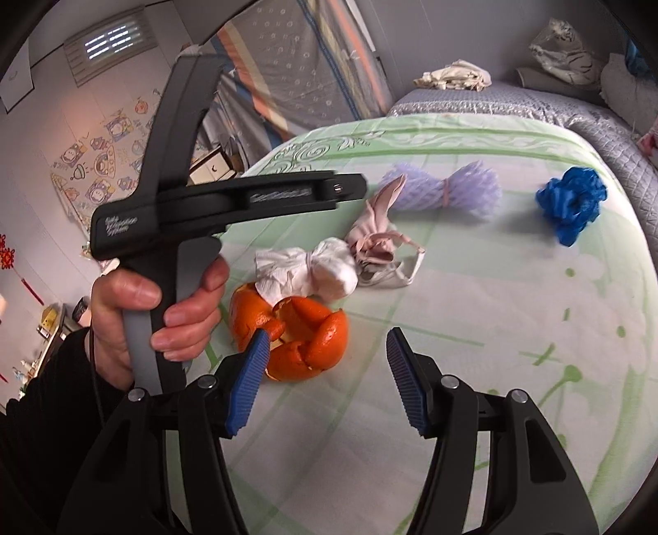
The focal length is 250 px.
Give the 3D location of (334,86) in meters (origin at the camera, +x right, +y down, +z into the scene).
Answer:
(0.041, -1.306, 1.488)

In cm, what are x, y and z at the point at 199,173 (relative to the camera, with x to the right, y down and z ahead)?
(-144.2, -105.1, 241.0)

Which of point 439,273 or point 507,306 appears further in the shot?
point 439,273

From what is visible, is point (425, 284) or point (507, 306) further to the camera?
point (425, 284)

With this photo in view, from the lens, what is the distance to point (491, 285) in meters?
0.153

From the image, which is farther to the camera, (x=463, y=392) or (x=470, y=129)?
(x=470, y=129)

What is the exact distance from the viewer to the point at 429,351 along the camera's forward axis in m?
0.142

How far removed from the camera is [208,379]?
0.246 ft

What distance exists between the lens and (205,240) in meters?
0.142

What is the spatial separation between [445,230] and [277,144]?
91.05 inches

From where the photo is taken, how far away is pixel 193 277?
140mm

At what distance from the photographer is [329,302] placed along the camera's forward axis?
0.200m

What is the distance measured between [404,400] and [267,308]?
0.409 ft

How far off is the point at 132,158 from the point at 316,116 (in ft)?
6.257

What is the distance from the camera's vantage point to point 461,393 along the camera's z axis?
6.7 centimetres

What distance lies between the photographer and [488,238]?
0.596 ft

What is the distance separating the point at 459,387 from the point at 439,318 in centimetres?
9.1

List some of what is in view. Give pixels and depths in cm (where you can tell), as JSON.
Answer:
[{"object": "green-patterned bed sheet", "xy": [514, 329], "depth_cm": 12.5}, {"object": "curled orange peel", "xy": [296, 329], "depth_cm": 16.0}, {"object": "blue bag", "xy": [571, 201]}]
